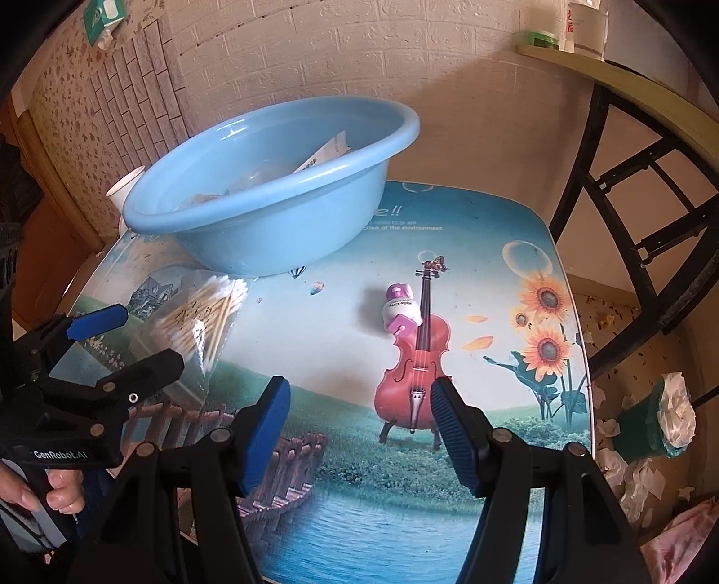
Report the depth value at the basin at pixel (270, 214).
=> 13.9cm
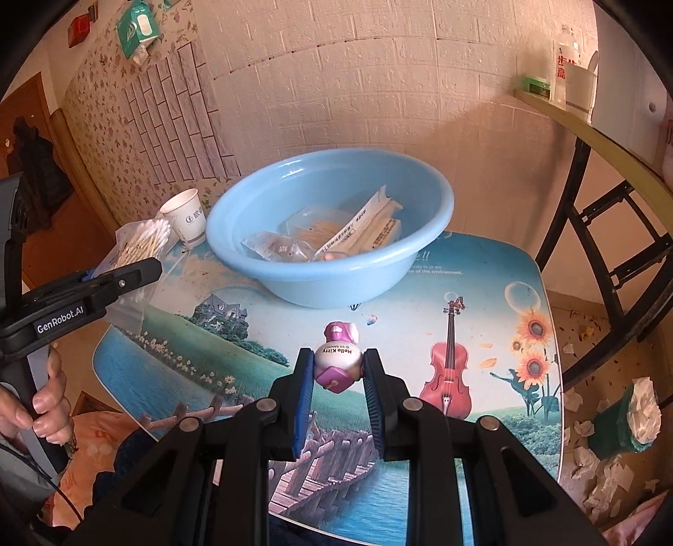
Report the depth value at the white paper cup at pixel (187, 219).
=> 34.9cm
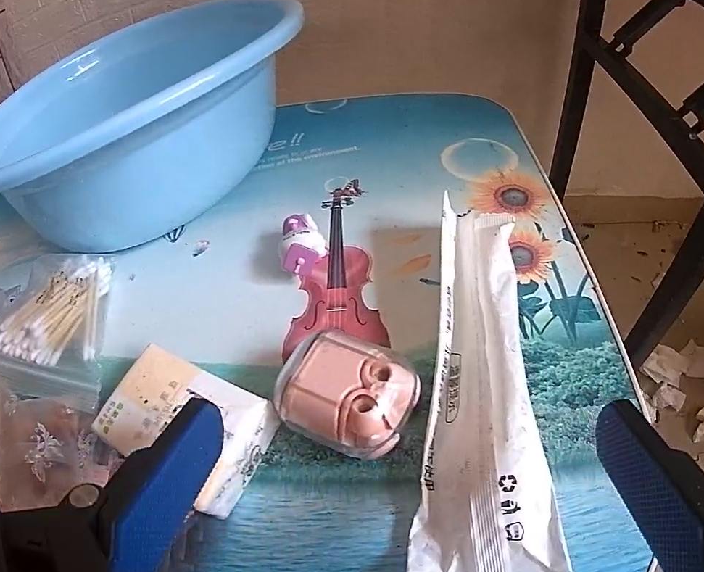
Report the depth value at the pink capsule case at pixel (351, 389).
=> 14.6cm
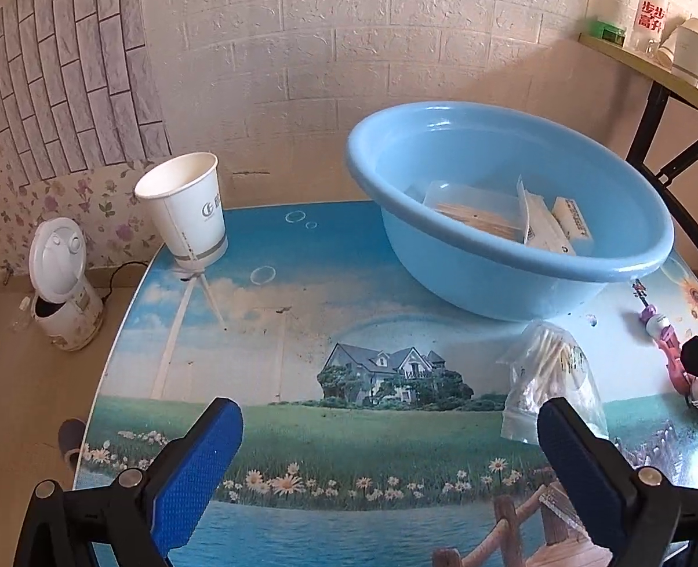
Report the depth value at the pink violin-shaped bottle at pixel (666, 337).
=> 20.3cm
